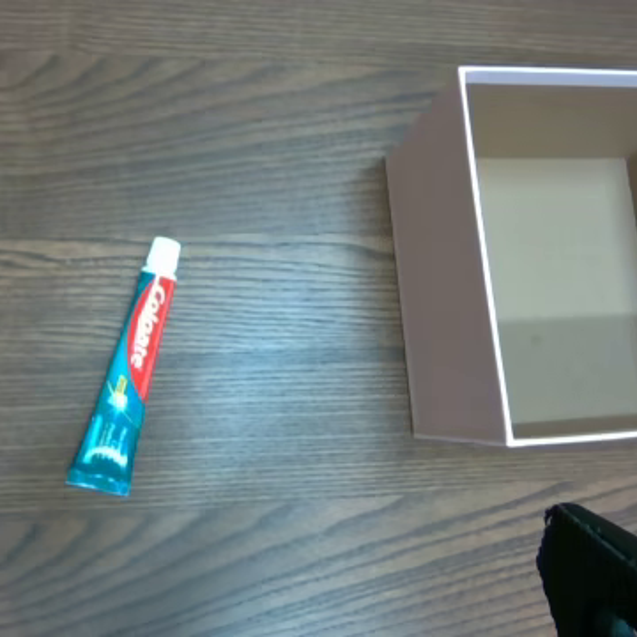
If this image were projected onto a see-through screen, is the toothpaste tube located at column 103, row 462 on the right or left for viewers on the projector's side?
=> left
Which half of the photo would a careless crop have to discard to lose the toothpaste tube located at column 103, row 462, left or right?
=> left
